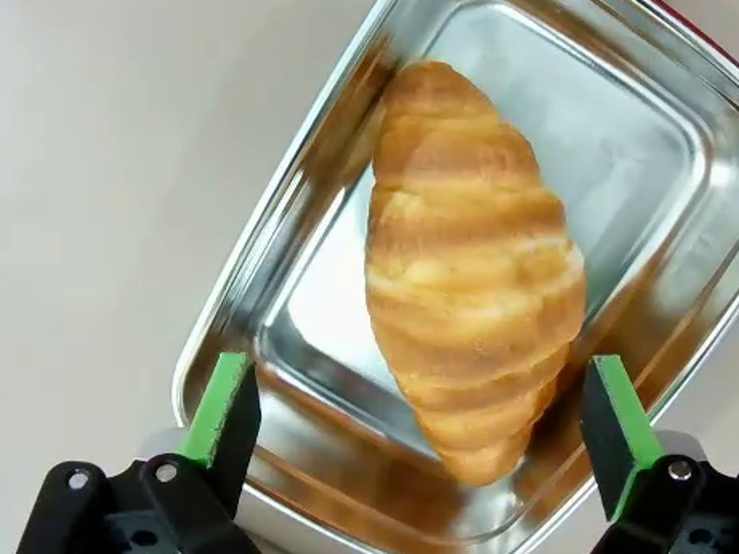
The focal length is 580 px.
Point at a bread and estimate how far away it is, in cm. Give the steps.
Position in the image: (473, 263)
Edge pixels: (366, 272), (582, 272)
Size in pixels = 582 − 366 = 216 px
Actual size ≈ 6.4 cm
Depth = focal length × actual size / size in pixels = 580 × 6.4 / 216 = 17.2 cm
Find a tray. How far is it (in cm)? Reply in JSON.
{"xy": [669, 156], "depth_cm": 18.6}
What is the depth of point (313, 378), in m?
0.215
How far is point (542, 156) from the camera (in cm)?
19.3
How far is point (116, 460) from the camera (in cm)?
23.7
